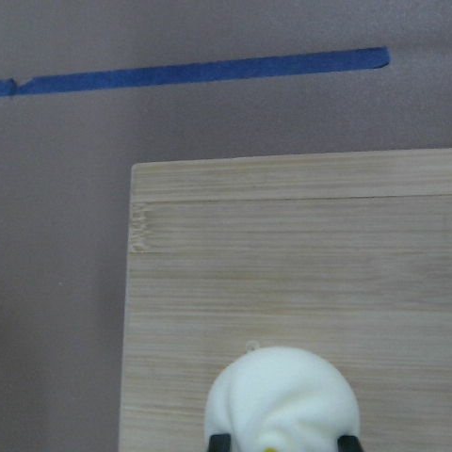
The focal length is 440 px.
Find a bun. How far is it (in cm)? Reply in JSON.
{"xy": [282, 395], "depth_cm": 14.8}
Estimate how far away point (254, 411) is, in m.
0.146
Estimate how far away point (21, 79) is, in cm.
23.7
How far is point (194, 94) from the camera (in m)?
0.218
